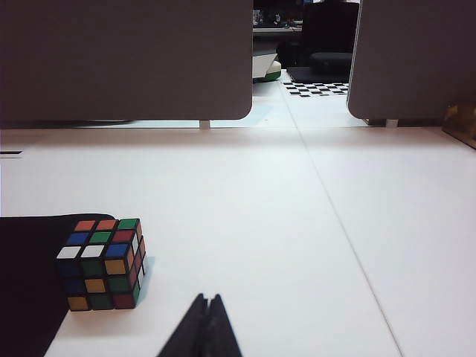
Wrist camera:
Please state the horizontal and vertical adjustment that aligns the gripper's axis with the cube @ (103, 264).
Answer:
Left: 107 mm, down: 123 mm.
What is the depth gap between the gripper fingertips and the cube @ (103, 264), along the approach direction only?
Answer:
134 mm.
